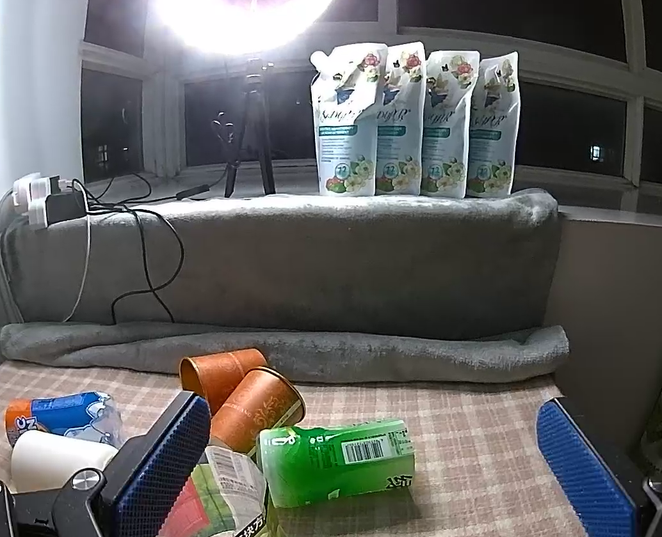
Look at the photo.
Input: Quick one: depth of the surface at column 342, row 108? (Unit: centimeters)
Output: 51 cm
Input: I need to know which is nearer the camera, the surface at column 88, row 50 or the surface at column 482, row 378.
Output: The surface at column 482, row 378
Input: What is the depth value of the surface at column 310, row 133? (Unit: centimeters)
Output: 116 cm
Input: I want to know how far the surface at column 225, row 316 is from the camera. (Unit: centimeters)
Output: 48 cm
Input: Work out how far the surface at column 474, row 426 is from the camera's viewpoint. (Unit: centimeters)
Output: 35 cm
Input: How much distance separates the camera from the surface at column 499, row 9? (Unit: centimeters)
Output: 96 cm
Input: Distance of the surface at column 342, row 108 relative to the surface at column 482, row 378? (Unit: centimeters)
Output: 39 cm
